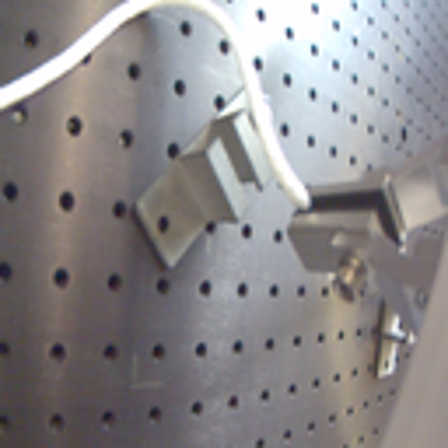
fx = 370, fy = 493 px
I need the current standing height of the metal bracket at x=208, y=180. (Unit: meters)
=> about 0.028m
